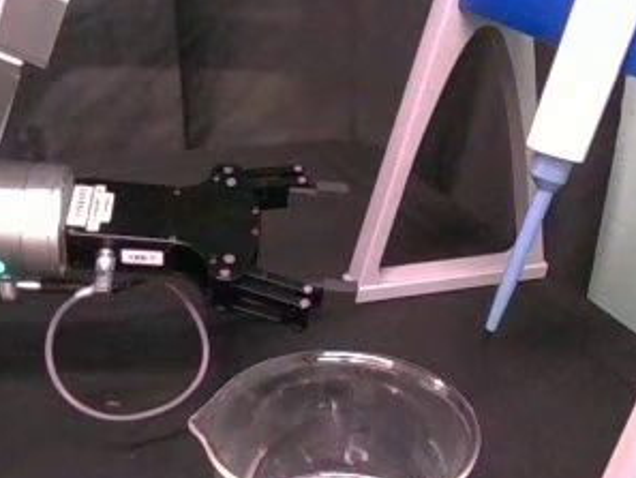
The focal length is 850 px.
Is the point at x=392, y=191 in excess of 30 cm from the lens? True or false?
true
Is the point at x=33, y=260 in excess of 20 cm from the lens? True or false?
true
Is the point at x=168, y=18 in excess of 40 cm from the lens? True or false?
true
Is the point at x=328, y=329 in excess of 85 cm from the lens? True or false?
false
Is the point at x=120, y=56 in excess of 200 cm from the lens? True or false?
false
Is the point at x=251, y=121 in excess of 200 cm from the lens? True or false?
false
